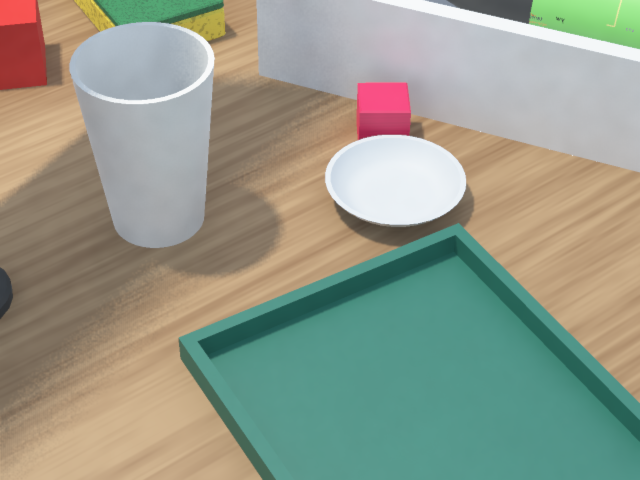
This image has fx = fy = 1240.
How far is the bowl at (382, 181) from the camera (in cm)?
70.9
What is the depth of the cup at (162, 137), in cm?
67.6
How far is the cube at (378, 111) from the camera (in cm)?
72.5
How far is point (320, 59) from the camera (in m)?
0.776
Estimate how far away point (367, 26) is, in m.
0.746
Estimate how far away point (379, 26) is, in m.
0.742
